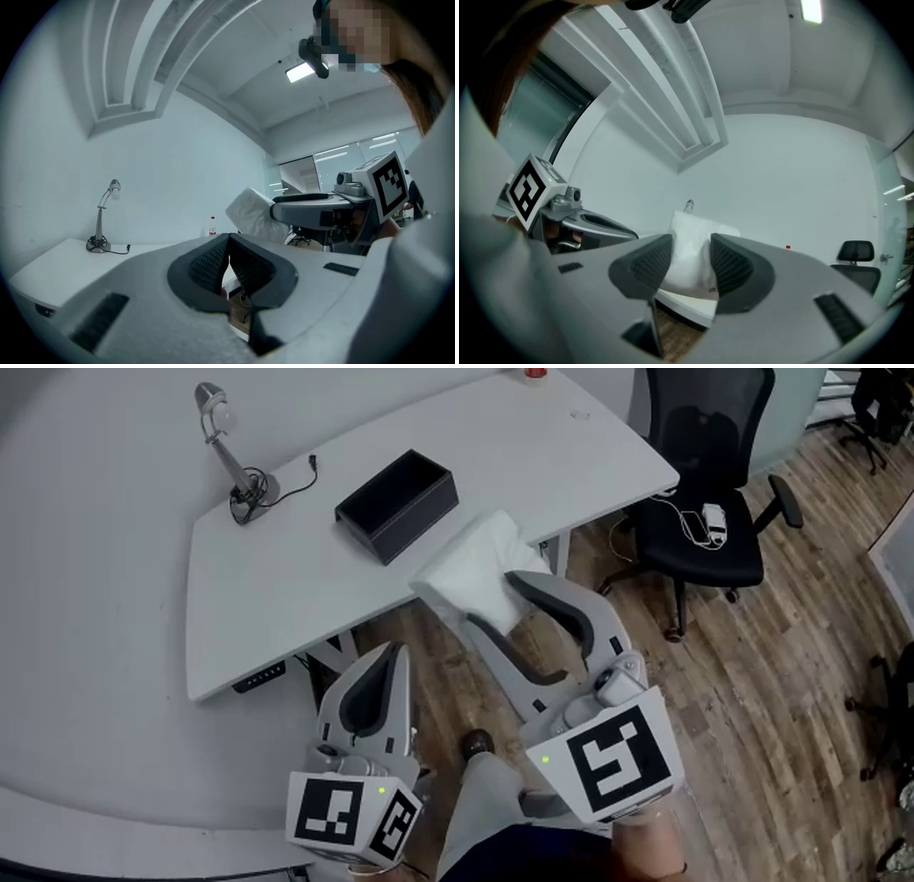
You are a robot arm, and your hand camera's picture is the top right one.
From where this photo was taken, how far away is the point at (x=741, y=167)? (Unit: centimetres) approximately 96.1 centimetres
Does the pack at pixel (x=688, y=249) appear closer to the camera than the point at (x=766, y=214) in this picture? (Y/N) Y
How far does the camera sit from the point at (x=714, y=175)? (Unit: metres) approximately 1.062 metres
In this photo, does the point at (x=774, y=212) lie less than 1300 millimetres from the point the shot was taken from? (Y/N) Y
